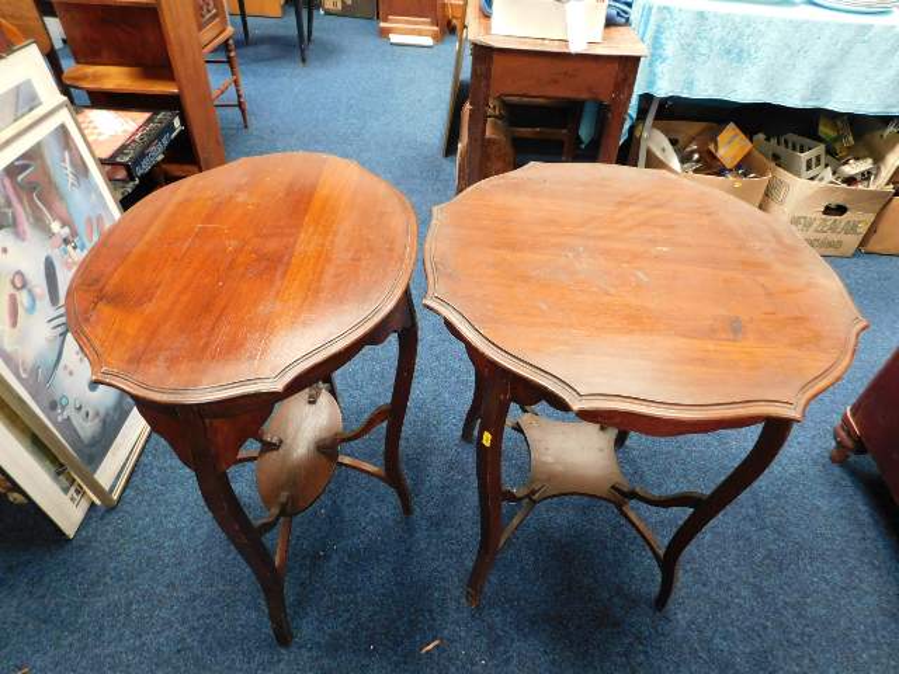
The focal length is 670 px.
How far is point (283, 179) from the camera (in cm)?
134.6
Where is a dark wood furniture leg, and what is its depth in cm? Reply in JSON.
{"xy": [489, 475], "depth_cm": 123.8}
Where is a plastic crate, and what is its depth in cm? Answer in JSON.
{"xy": [792, 153], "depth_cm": 242.1}
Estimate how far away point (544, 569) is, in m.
1.553
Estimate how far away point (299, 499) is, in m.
1.497
